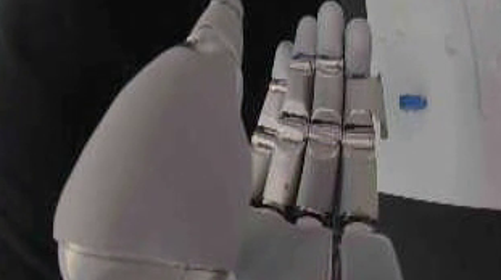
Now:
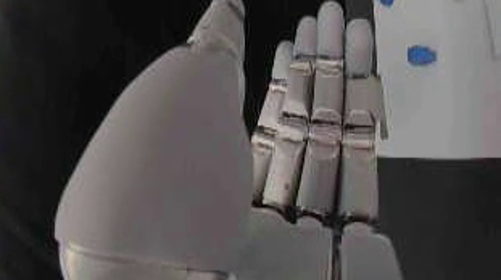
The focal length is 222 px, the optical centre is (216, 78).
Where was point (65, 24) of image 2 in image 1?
[63, 41]
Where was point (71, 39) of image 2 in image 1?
[69, 57]
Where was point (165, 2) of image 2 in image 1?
[162, 23]
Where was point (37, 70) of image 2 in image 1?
[35, 85]
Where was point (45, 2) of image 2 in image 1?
[44, 17]
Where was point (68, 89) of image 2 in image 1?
[66, 107]
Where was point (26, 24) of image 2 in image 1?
[25, 39]
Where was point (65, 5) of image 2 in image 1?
[63, 22]
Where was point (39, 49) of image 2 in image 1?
[37, 64]
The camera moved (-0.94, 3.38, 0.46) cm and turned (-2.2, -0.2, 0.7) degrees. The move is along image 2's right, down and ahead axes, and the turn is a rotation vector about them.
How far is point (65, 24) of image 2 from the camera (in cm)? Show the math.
Match in image 1: (63, 41)
Lens distortion: too large to triangulate
Depth by eye ≈ 78.3 cm
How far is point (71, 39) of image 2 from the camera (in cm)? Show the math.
Match in image 1: (69, 57)
Lens distortion: too large to triangulate
Depth by eye ≈ 76.6 cm
